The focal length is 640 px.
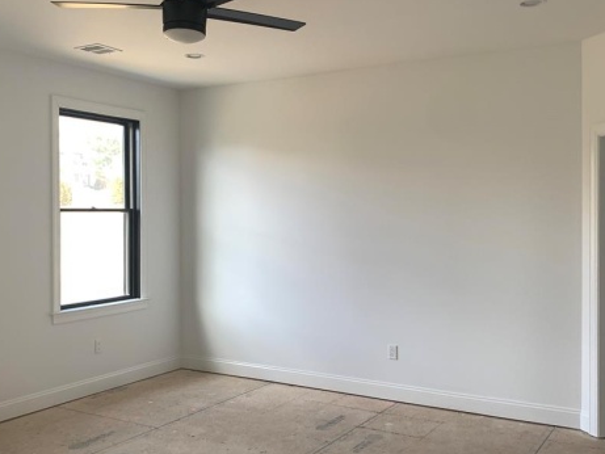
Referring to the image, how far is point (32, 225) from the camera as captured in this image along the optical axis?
15.5 feet

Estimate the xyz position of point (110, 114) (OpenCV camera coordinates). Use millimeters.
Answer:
(-1640, -960, 5371)

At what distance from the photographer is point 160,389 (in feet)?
17.7

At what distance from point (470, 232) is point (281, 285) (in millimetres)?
1725

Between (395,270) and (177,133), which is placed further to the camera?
(177,133)

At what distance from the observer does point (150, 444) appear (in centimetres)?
407

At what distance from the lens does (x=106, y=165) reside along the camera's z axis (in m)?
5.49

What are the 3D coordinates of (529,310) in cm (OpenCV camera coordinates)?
(162, 60, 463)

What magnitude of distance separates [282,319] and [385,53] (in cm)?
242

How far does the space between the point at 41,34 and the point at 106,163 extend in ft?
5.02

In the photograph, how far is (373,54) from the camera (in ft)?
15.7

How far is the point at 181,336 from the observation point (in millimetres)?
6206

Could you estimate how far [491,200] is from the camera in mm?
4760

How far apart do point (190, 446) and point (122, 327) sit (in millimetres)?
1821

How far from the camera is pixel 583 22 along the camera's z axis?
4.04 metres

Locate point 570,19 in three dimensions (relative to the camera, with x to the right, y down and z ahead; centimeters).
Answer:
(161, -126, 395)

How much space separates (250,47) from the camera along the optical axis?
4.56 m

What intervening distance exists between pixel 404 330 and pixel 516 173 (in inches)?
57.5

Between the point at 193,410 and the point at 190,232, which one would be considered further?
the point at 190,232

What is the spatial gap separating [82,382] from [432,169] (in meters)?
3.30

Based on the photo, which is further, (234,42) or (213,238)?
(213,238)
